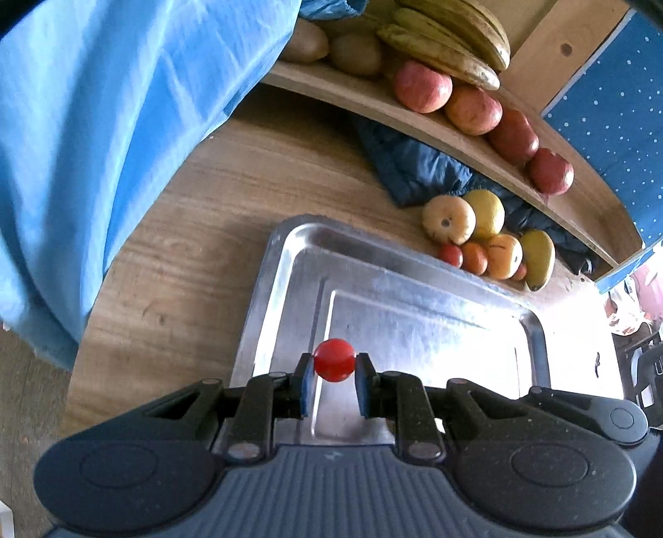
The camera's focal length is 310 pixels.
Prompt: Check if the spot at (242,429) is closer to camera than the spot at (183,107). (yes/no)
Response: yes

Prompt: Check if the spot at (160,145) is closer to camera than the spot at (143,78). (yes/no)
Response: no

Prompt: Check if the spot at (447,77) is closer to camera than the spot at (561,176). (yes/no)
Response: yes

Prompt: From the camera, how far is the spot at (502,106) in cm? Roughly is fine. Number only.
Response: 30

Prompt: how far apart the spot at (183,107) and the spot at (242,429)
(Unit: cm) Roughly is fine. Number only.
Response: 20

